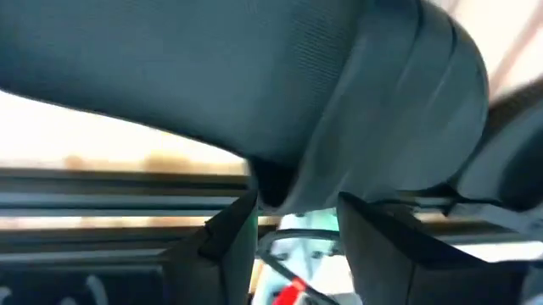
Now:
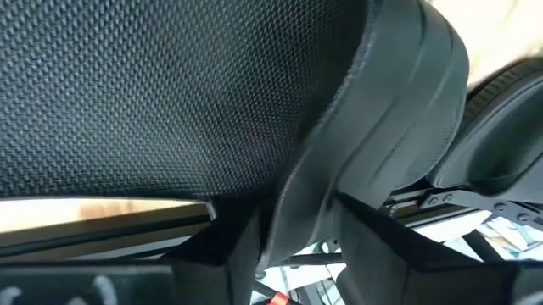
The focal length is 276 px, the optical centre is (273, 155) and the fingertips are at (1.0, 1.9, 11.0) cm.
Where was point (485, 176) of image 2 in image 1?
[520, 193]
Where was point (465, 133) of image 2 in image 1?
[489, 139]
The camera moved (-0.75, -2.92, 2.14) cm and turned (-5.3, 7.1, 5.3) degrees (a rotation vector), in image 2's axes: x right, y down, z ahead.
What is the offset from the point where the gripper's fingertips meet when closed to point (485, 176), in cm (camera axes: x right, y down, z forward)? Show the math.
In image 1: (520, 193)
Lens distortion: small
Without the rotation = (520, 193) rotated by (5.3, -7.1, -5.3) degrees = (464, 146)
Shift in y = 146 - 176 = -30 px
Pixels from centre = 146 - 155 = -9 px
Depth = (focal length * move down - pixels from centre * move ahead) / shift = (276 * (-2.92) - (-9) * 2.14) / (-30) = (-805.92 - (-19.26)) / (-30) = -786.66 / (-30) = 26.2 cm
Right of the camera: about 20.4 cm
Down from the camera: about 2.1 cm
Offset = (right, down, depth) - fingertips = (20.4, 2.1, 26.2) - (1.0, 1.9, 11.0) = (19.4, 0.2, 15.2) cm
Would the fingertips close on that exact spot? no
